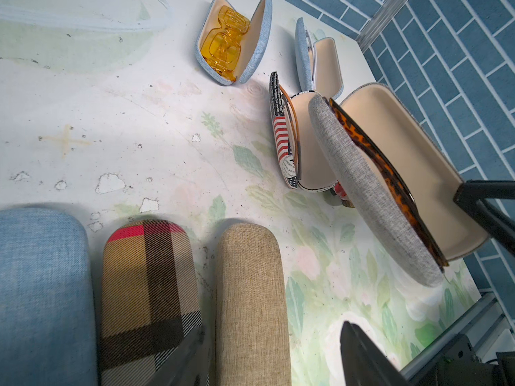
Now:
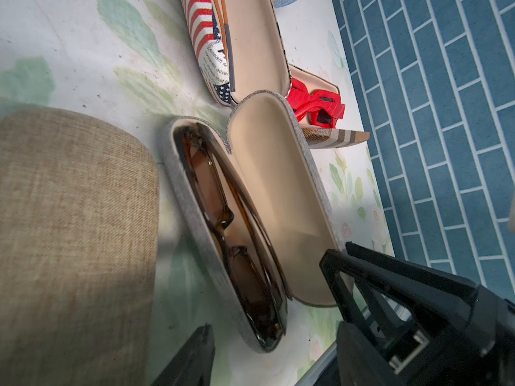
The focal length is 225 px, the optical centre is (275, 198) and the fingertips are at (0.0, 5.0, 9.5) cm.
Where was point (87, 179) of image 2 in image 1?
[256, 255]
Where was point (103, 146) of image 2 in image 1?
[257, 237]
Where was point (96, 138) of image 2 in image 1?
[254, 234]
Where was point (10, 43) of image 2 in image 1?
[210, 192]
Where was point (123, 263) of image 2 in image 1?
[275, 294]
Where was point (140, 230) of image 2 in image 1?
[277, 277]
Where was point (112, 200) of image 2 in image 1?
[265, 263]
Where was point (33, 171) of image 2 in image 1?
[239, 255]
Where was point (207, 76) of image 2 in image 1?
[284, 173]
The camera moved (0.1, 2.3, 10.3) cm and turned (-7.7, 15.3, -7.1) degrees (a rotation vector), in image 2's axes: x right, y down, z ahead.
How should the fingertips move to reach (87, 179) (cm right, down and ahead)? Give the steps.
Match in image 1: (256, 255)
Lens distortion: small
Corrected for the turn = (256, 255) rotated by (7.7, -15.3, 7.1) degrees = (188, 219)
Disparity in x = 188 - 87 = 101 px
Pixels from centre = 188 - 275 = -87 px
Depth = (focal length · move right - pixels from centre · move ahead) / disparity = (225 · 0.1 - (-87) · 10.3) / 101 = (22.5 - (-896.1)) / 101 = 918.6 / 101 = 9.1 cm
Right of the camera = (x - centre x) · depth / focal length = (87 - 275) · 9.1 / 225 = -7.6 cm
Down from the camera = (y - centre y) · depth / focal length = (179 - 198) · 9.1 / 225 = -0.8 cm
From the fingertips = (right, down, depth) - fingertips = (-7.6, -0.8, 9.1) - (0.0, 5.0, 9.5) = (-7.6, -5.8, -0.4) cm
Would the fingertips close on that exact spot? no
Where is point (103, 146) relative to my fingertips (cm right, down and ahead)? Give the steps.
Match in image 1: (257, 237)
Lens distortion: small
Corrected for the turn = (257, 237) rotated by (7.7, -15.3, 7.1) degrees = (191, 201)
Disparity in x = 191 - 103 = 88 px
Pixels from centre = 191 - 275 = -84 px
Depth = (focal length · move right - pixels from centre · move ahead) / disparity = (225 · 0.1 - (-84) · 10.3) / 88 = (22.5 - (-865.2)) / 88 = 887.7 / 88 = 10.1 cm
Right of the camera = (x - centre x) · depth / focal length = (103 - 275) · 10.1 / 225 = -7.7 cm
Down from the camera = (y - centre y) · depth / focal length = (146 - 198) · 10.1 / 225 = -2.3 cm
From the fingertips = (right, down, depth) - fingertips = (-7.7, -2.3, 10.1) - (0.0, 5.0, 9.5) = (-7.7, -7.3, 0.6) cm
Would the fingertips close on that exact spot? no
